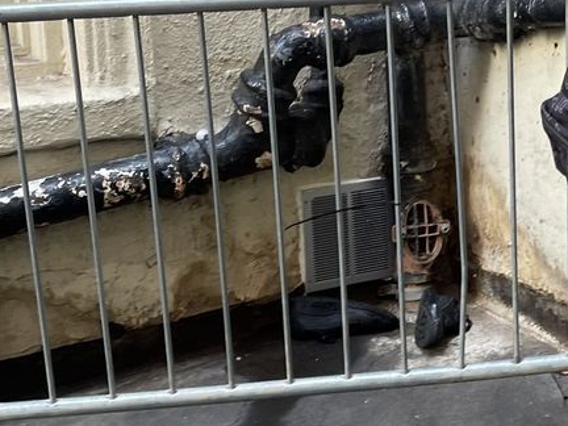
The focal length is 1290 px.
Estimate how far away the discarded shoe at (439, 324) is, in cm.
477.7
